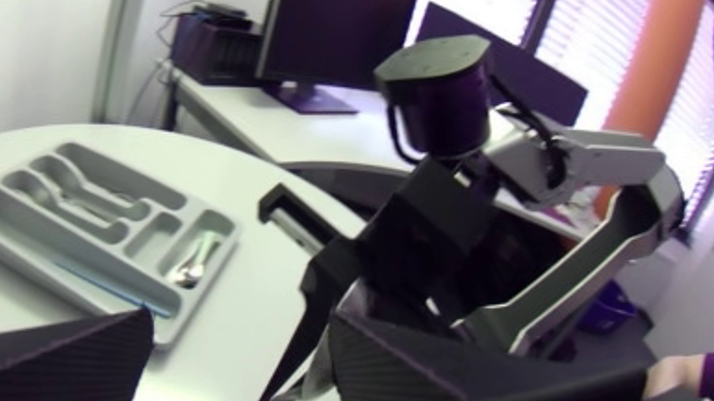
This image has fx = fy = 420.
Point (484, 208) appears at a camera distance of 7.3 inches.
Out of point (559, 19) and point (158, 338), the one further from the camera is point (559, 19).
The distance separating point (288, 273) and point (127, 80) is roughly 23.1 inches.
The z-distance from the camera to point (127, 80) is 32.1 inches.
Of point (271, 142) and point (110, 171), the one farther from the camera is point (271, 142).
